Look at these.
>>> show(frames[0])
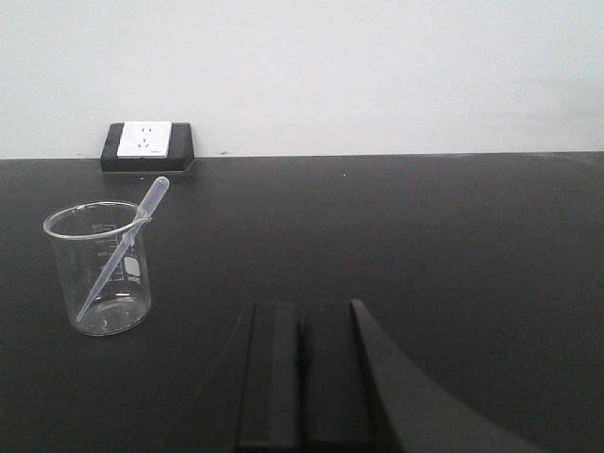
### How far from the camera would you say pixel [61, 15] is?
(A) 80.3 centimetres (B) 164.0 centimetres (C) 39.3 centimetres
A

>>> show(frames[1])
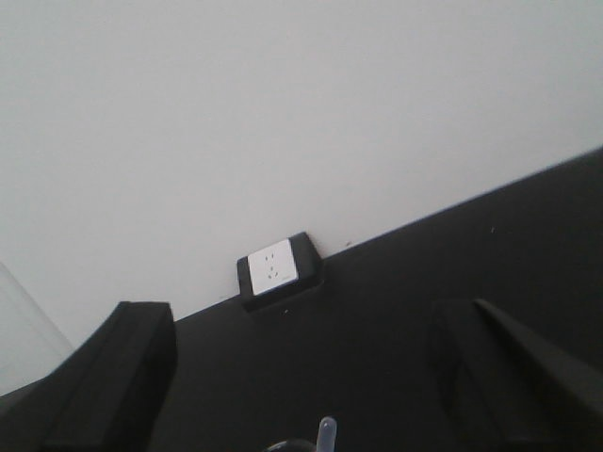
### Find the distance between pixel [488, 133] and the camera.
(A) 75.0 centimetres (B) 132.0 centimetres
A

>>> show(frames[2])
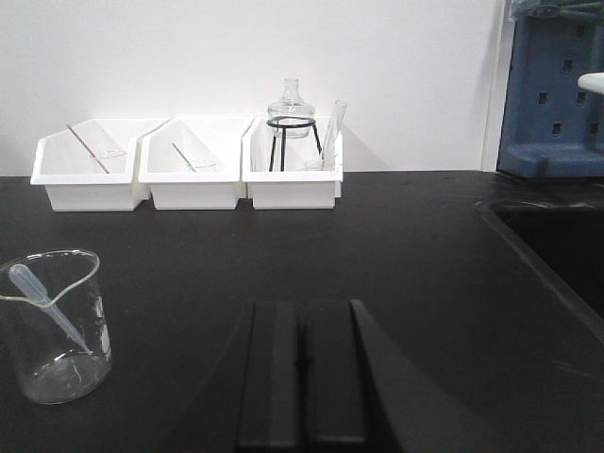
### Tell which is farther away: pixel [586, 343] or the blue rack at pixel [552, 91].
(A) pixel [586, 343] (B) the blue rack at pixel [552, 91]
B

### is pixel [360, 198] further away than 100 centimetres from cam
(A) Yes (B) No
B

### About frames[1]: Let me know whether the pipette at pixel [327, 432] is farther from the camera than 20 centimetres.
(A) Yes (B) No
A

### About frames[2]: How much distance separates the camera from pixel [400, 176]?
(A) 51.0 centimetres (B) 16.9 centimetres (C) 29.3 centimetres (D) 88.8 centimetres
D

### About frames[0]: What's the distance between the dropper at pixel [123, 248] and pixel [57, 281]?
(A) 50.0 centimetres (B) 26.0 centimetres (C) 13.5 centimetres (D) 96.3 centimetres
C

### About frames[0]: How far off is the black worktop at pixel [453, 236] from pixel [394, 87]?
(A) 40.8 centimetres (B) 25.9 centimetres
A

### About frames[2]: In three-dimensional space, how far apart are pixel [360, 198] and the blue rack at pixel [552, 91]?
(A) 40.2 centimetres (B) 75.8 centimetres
A

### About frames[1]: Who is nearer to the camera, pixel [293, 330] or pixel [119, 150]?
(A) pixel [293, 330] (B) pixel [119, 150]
A

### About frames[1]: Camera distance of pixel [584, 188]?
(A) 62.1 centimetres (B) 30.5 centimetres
A

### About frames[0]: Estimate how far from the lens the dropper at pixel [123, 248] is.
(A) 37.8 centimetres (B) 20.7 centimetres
A

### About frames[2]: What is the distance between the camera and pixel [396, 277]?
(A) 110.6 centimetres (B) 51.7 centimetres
B

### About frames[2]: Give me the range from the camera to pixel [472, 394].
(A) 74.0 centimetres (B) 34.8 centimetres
B

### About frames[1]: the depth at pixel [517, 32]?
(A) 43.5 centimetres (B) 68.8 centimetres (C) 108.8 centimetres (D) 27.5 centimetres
B

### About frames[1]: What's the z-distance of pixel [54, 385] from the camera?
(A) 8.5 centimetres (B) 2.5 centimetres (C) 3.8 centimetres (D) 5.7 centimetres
A

